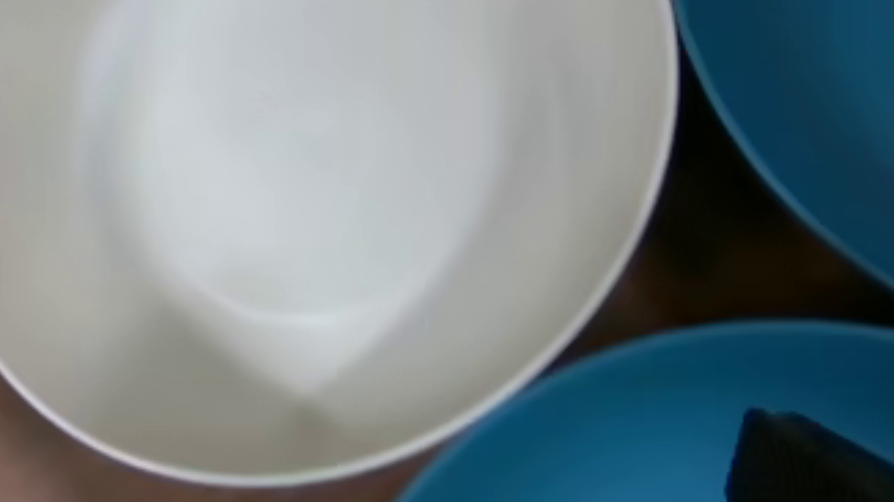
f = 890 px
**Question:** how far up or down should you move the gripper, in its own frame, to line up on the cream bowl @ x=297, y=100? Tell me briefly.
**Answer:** Move the gripper 3.9 centimeters down.

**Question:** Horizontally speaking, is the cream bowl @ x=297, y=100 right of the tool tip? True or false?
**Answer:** false

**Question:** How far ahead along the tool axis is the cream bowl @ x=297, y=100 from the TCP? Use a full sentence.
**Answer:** Projected onto the approach axis, the distance from the fingertips to the cream bowl @ x=297, y=100 comes to 18.6 centimeters.

